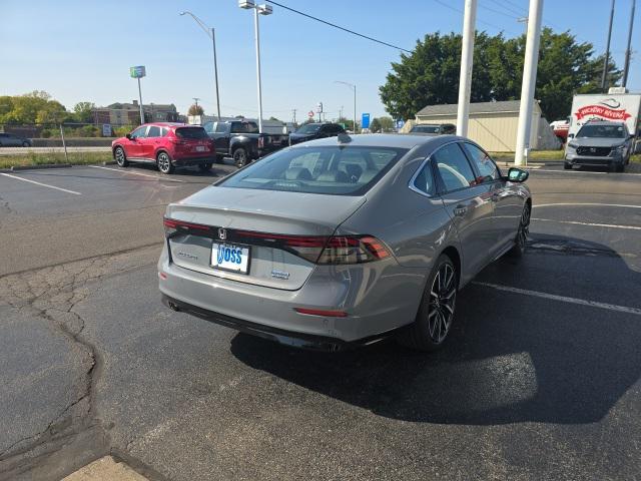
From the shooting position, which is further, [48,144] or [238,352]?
[48,144]

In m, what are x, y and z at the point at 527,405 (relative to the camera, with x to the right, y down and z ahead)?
(1.26, 1.01, 2.91)

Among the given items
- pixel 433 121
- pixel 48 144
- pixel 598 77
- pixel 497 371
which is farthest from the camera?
pixel 598 77

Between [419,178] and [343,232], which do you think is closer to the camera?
[343,232]

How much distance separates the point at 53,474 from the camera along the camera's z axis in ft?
7.79

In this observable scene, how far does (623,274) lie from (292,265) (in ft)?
14.7

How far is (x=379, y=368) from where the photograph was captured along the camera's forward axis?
339 centimetres

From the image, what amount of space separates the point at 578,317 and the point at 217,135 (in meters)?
18.7

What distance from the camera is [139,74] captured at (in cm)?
3541

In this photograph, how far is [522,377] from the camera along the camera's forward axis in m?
3.23

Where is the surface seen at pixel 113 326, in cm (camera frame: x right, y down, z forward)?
(-179, 74, 412)

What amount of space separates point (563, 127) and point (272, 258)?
134 ft

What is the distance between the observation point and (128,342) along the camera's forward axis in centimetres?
380

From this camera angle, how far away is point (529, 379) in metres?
3.21

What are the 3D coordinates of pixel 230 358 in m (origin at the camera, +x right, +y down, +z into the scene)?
(-0.67, 0.88, 3.55)

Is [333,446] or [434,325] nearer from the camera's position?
[333,446]

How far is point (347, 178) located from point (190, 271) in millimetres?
1278

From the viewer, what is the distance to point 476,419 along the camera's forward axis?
279cm

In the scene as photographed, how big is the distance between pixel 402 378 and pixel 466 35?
71.5 feet

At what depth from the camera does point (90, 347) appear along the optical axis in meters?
3.72

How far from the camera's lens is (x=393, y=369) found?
3.37m

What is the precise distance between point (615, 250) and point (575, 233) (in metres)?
1.02

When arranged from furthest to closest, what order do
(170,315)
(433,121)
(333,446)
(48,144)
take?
1. (48,144)
2. (433,121)
3. (170,315)
4. (333,446)
